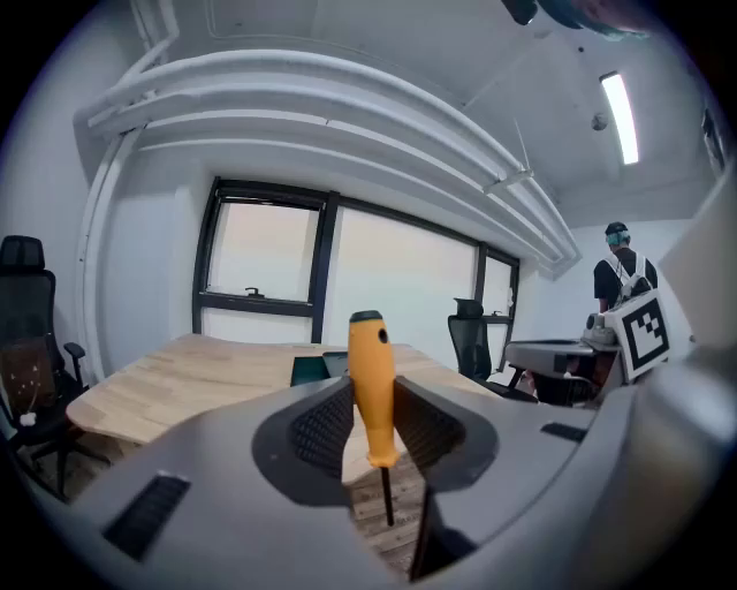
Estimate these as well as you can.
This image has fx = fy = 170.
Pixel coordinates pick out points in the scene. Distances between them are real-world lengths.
The direct distance between the spot at x=515, y=307 and the spot at x=516, y=219 works out to 123.9 cm.
The camera's distance to the spot at x=463, y=261 is greater than its distance to the orange-handled screwdriver at x=371, y=367 by 157.3 cm.
The spot at x=276, y=261 has a depth from the camera of 110.0 cm.
In this photo, of the spot at x=515, y=307 and the spot at x=413, y=384, the one closer to the camera is the spot at x=413, y=384.
